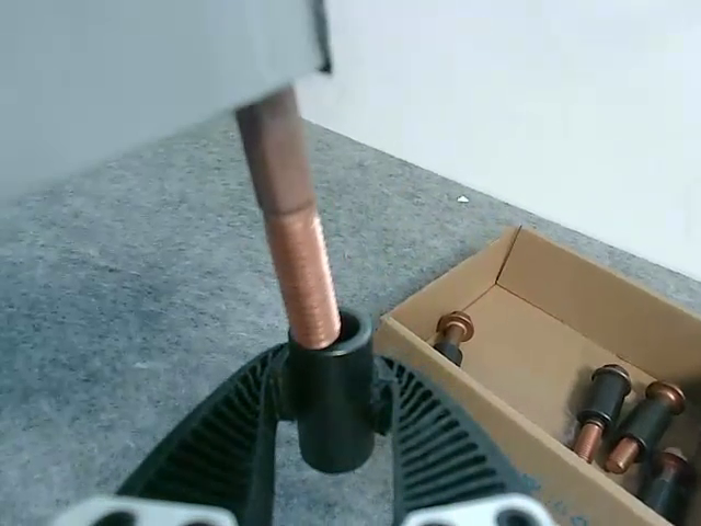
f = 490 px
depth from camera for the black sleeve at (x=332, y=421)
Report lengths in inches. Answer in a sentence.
The camera sees the black sleeve at (x=332, y=421) at a depth of 4.4 inches.

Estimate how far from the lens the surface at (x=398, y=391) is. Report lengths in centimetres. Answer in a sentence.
Looking through the camera, the surface at (x=398, y=391) is about 10.7 centimetres away.

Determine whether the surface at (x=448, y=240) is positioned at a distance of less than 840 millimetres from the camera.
yes

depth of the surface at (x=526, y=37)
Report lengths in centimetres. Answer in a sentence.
The range from the camera to the surface at (x=526, y=37) is 40.9 centimetres.

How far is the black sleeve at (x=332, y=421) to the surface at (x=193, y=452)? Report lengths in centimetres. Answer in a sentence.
The black sleeve at (x=332, y=421) and the surface at (x=193, y=452) sit about 3.3 centimetres from each other.

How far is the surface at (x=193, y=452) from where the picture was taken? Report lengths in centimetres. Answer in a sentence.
The surface at (x=193, y=452) appears at a camera distance of 8.6 centimetres.

